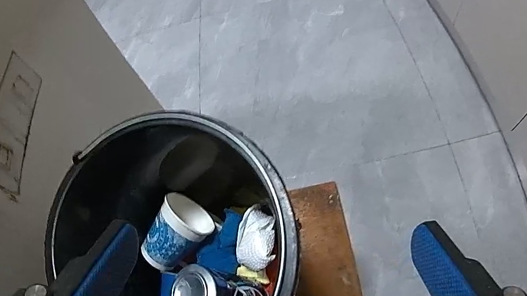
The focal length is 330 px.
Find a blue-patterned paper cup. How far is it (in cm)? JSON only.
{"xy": [177, 234], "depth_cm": 36.1}
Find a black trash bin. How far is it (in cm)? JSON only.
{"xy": [72, 188], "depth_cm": 28.8}
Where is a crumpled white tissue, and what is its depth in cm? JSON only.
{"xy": [257, 239], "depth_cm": 35.1}
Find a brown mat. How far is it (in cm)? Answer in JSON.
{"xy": [324, 274], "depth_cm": 43.5}
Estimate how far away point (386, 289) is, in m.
0.77
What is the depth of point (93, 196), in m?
0.32
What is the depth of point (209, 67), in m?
1.21
